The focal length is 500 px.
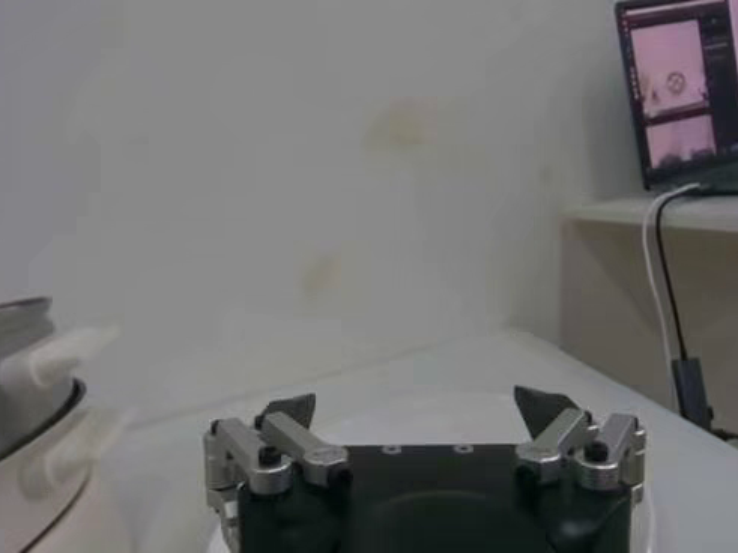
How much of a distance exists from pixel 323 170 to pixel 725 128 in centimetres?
59.0

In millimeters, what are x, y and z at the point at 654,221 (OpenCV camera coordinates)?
(328, -63, 551)

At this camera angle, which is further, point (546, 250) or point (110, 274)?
point (546, 250)

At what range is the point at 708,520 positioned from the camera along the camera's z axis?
0.310 m

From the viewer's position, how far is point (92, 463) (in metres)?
0.309

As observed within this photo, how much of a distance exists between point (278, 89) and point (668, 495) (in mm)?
613

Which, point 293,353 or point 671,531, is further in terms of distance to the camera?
point 293,353

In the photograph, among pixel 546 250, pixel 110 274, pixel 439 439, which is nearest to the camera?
pixel 439 439

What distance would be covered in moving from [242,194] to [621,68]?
1.969 feet

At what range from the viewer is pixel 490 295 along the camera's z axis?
2.461 ft

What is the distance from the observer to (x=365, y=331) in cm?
72.3

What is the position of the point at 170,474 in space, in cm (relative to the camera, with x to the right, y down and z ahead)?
(-21.4, 21.3, 53.8)

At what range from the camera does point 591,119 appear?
747 millimetres

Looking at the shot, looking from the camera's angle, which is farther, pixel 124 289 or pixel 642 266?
pixel 642 266

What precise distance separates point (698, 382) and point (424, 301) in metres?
0.359

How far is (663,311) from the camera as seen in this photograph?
1.837 ft

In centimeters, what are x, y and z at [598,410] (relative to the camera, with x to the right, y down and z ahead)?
(22.6, 13.2, 47.1)

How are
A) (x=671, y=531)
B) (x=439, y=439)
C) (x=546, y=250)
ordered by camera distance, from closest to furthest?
(x=671, y=531) < (x=439, y=439) < (x=546, y=250)

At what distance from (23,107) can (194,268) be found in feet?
0.889

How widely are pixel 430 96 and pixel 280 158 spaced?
0.227m

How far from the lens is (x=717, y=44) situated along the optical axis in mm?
697

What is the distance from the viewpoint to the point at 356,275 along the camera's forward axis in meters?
0.711

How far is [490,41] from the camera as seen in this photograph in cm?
70.2
